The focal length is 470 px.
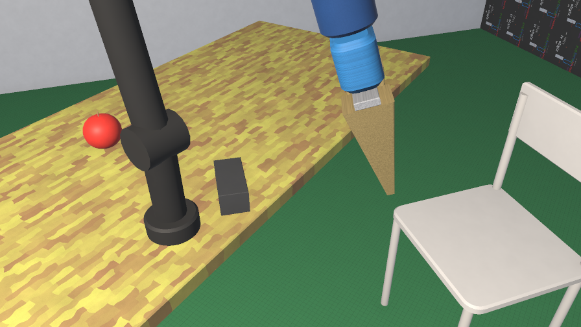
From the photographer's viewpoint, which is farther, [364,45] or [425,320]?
[425,320]

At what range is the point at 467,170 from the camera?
97.77 inches

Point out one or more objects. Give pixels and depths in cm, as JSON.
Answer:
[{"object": "box", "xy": [231, 186], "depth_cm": 78.4}]

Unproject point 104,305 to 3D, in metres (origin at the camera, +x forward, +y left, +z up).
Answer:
(0.639, 0.256, -0.195)

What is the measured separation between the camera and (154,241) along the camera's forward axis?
731 millimetres

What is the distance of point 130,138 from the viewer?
636 mm

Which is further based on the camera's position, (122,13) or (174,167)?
(174,167)

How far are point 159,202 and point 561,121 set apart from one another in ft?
3.749

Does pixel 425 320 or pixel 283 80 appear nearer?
pixel 283 80

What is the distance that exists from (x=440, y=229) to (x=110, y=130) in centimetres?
101.1

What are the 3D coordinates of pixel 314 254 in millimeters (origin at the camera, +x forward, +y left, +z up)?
(1995, -101, -388)

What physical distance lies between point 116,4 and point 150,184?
0.257m

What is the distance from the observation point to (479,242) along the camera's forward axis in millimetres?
1397

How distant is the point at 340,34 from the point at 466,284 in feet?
3.671

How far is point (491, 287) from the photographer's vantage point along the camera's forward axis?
1258 millimetres

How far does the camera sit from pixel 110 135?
93.0 centimetres

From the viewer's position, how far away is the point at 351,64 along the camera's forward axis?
326 millimetres

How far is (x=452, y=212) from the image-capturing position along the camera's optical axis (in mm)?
1511
